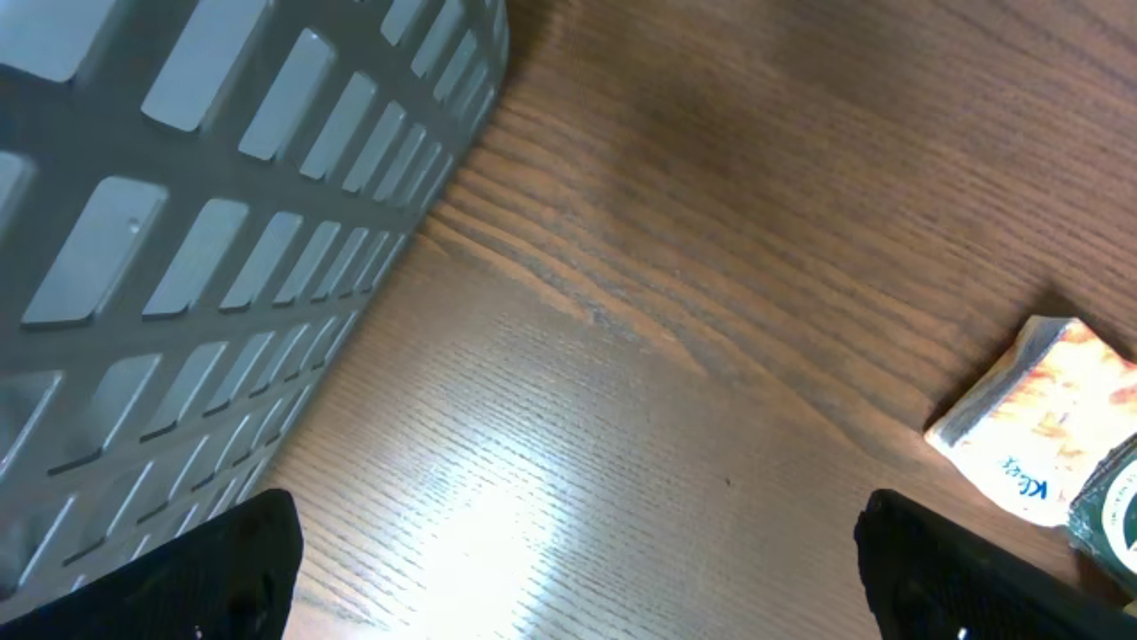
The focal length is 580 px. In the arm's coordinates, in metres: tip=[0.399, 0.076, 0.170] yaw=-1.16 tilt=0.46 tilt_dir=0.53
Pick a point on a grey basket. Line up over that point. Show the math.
Grey basket: at (238, 132)
Spot straight below the gripper: (592, 392)
Error right in the picture ≈ -0.060 m
Error up in the picture ≈ 0.068 m
Picture right, in the arm's axes = (cos(yaw), sin(yaw)) = (cos(-1.16), sin(-1.16)) = (0.399, -0.917)
Picture up, in the arm's axes = (-sin(yaw), cos(yaw)) = (0.917, 0.399)
Move = error right * picture right + error up * picture up = -0.060 * (0.399, -0.917) + 0.068 * (0.917, 0.399) = (0.038, 0.082) m
Target = tip + move = (0.399, 0.076) + (0.038, 0.082) = (0.437, 0.158) m
Distance to move = sqrt(0.038^2 + 0.082^2) = 0.090 m
Lined up before moving (within 0.02 m)? 0.090 >= 0.02, so no
